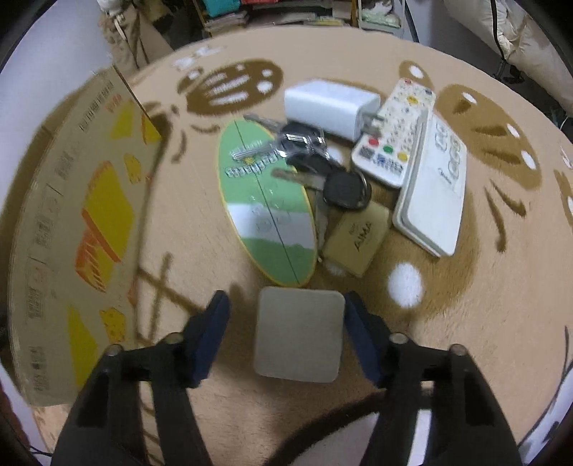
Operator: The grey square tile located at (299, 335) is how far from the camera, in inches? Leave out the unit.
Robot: 4.1
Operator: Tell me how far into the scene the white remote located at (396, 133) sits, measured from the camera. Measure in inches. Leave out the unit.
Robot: 5.4
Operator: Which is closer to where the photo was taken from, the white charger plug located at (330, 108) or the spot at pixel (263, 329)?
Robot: spot at pixel (263, 329)
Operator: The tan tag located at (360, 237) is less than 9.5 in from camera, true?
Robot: yep
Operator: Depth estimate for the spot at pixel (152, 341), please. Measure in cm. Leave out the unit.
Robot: 13.0
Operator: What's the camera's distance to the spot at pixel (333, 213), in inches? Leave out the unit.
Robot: 5.5
